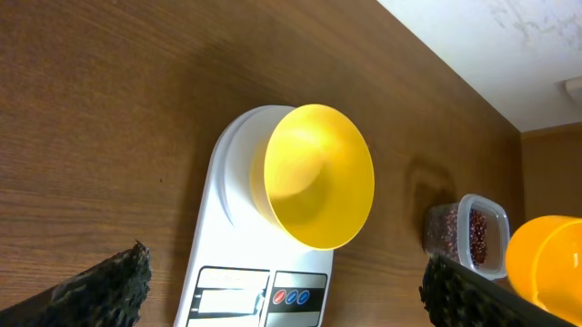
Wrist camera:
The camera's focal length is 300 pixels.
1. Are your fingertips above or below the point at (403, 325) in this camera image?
In the camera image, the fingertips are above the point at (403, 325).
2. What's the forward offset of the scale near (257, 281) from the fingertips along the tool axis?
About 12.1 cm along the axis.
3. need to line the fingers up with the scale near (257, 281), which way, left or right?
Looks like left.
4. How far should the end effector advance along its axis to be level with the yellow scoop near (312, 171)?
About 18.7 cm along the axis.
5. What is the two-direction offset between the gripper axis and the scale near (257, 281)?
Aligning the claw with the scale near (257, 281) in the gripper's own frame takes 3.0 cm to the left and 13.9 cm down.
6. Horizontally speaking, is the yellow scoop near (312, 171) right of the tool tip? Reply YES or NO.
YES
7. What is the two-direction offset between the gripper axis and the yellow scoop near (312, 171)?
Go 2.1 cm to the right and 6.2 cm down.
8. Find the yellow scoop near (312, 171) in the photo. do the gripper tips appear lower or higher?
In the photo, the gripper tips appear lower than the yellow scoop near (312, 171).
